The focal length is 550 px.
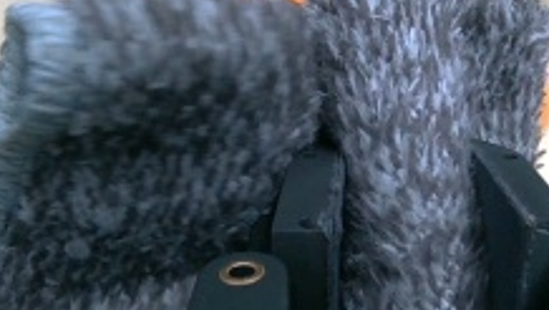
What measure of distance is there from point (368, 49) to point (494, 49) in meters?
0.034

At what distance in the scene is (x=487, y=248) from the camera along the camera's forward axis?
0.085 meters

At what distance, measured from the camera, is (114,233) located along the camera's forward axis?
0.094m

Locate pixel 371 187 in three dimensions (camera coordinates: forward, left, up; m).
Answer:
(0.090, -0.016, -0.005)

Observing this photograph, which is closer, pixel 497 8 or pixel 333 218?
pixel 333 218

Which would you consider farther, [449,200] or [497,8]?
[497,8]

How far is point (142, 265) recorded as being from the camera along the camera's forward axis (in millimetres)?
97

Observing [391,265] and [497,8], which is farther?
[497,8]

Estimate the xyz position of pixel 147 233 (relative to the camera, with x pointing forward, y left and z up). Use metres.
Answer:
(0.095, 0.021, -0.013)

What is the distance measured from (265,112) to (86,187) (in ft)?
0.098

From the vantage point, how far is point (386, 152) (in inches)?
3.62

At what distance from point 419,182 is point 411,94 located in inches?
0.67

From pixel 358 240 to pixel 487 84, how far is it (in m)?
0.050

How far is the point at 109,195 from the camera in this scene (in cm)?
9.1

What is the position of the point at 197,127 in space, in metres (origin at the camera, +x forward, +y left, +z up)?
(0.089, 0.012, 0.004)

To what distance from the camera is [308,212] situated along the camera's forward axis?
77mm

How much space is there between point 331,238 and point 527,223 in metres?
0.027

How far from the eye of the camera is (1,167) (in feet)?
0.285

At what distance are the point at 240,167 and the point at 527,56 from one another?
0.234 ft

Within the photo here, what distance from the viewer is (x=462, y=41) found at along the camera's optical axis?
11.2 cm

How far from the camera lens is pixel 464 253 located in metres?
0.085
